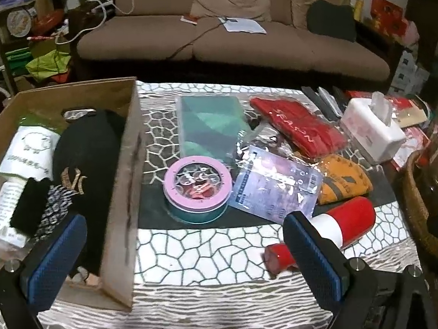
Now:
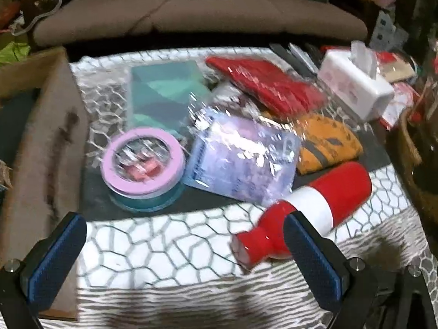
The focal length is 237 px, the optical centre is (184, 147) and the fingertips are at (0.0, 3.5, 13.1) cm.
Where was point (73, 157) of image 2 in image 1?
[138, 174]
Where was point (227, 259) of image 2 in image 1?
[259, 266]
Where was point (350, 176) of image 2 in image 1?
[359, 208]
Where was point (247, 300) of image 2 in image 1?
[272, 299]
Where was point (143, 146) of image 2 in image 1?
[199, 171]
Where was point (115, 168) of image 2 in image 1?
[176, 187]
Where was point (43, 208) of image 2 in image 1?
[125, 215]
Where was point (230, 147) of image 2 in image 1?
[267, 178]
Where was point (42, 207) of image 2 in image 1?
[125, 213]
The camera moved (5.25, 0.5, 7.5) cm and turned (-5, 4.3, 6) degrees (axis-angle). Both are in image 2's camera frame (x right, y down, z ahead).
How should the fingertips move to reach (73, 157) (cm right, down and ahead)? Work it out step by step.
Same point in image 1: (138, 174)
Lens distortion: too large to triangulate
Estimated depth ≈ 30.0 cm
Right of the camera ≈ -15.3 cm
Down from the camera ≈ 1.4 cm
Offset = (right, down, depth) - fingertips = (-15.3, 1.4, 30.0) - (0.0, 3.5, 13.1) = (-15.3, -2.1, 16.9) cm
Would closing now pinch that exact spot? no
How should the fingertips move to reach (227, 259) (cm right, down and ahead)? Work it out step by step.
Same point in image 1: (259, 266)
Lens distortion: too large to triangulate
Estimated depth ≈ 25.7 cm
Right of the camera ≈ 5.1 cm
Down from the camera ≈ 13.3 cm
Offset = (right, down, depth) - fingertips = (5.1, 13.3, 25.7) - (0.0, 3.5, 13.1) = (5.1, 9.8, 12.6) cm
Would closing now pinch that exact spot? no
